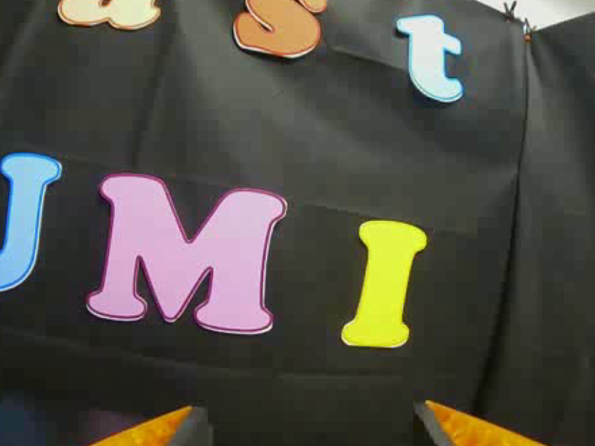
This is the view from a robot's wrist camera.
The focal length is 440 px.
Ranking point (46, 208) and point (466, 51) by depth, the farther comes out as point (466, 51).
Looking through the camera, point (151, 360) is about 773mm away.
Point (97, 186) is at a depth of 779mm.
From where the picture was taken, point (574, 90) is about 987mm away.
